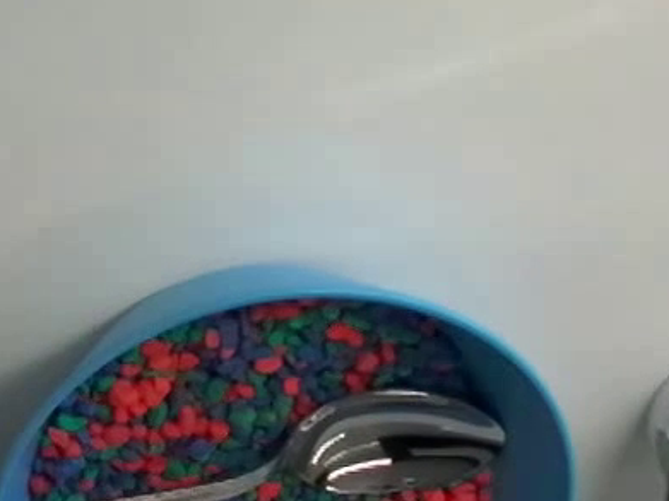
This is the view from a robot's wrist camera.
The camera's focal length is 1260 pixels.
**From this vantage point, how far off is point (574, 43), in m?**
It's 0.387m away.

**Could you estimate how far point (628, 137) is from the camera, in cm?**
Estimated at 40.7cm.

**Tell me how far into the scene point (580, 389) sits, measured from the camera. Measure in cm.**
45.1cm.

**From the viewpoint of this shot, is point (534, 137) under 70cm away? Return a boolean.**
True

